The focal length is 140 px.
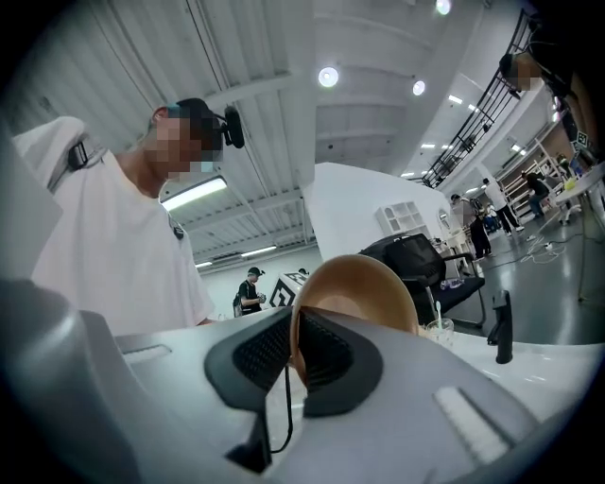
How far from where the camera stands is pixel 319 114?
413.7 cm

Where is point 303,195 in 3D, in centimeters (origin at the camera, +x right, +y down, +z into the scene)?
(9.2, -75.0, 246.0)

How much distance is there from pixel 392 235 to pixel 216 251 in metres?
4.941

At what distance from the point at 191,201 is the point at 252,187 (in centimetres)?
121.6

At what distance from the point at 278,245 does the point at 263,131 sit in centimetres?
404.3

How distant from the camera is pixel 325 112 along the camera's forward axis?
13.347ft

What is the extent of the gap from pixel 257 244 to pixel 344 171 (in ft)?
11.020

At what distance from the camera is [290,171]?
237.6 centimetres

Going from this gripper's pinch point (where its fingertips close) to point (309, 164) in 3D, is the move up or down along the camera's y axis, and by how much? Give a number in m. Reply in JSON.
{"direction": "up", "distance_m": 1.145}

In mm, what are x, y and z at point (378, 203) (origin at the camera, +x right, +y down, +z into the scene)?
(1860, -792, 3029)

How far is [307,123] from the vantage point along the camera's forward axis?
4.428ft

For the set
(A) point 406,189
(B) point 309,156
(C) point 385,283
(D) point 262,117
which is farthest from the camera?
(A) point 406,189

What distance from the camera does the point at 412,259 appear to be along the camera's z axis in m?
1.151

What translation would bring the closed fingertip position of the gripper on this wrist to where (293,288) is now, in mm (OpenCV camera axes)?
(-1, 21, 95)

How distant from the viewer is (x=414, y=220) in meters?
2.669

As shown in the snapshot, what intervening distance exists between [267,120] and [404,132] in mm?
7139

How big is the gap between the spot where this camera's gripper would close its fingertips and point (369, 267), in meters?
0.081

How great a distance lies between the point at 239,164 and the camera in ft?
6.290

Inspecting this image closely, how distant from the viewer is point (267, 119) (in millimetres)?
1419

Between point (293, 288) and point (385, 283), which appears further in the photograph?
point (293, 288)

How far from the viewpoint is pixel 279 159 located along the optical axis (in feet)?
6.755

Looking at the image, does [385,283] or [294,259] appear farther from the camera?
[294,259]

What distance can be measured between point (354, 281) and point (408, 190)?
4.346 meters

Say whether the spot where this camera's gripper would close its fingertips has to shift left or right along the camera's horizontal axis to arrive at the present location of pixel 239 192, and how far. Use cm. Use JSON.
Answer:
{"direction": "left", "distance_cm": 96.7}

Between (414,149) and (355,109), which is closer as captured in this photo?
(355,109)

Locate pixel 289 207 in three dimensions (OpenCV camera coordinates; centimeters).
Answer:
(-22.1, -74.5, 347.0)

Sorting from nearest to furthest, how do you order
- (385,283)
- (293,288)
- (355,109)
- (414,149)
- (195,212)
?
(385,283) → (293,288) → (195,212) → (355,109) → (414,149)
